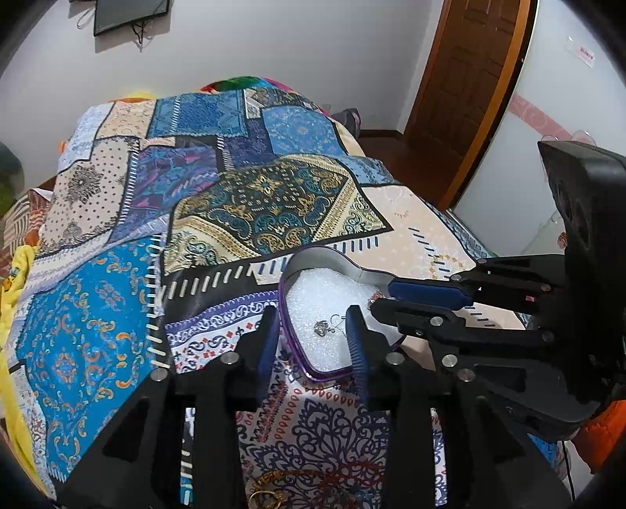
Q: distance from camera to point (463, 76)? In cm, please.
A: 116.8
Q: In terms of distance from the camera, does the heart-shaped purple tin at pixel (287, 329) exceed point (294, 248)? True or false?
A: False
Q: What depth does the camera see point (333, 258) at? In cm, please.
A: 18.9
Q: whats closer to the camera the silver hook earring at pixel (324, 327) or the wooden door at pixel (465, 78)
A: silver hook earring
Q: As seen in the photo, which lies farther from the camera: point (353, 248) or point (230, 345)?
A: point (353, 248)
Q: Compute the depth of point (353, 126) in camera coordinates. In cm, please.
A: 141.1
Q: What distance separates point (241, 291) from the wooden door at pixel (465, 78)? In cm, please.
A: 203.2
